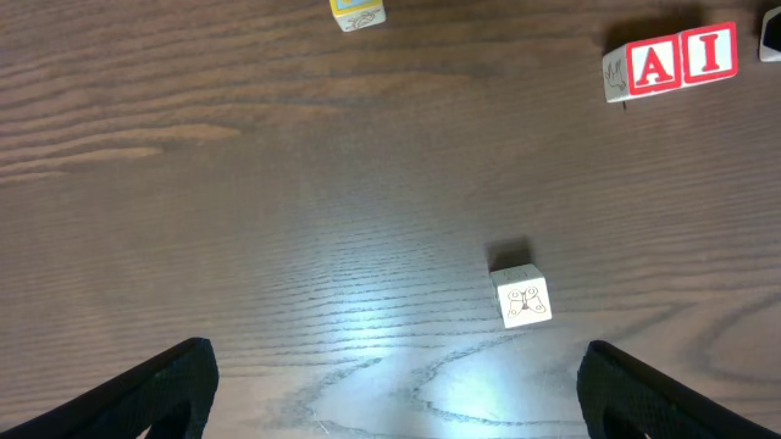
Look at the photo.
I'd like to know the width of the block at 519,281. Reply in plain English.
It measures about 0.030 m.
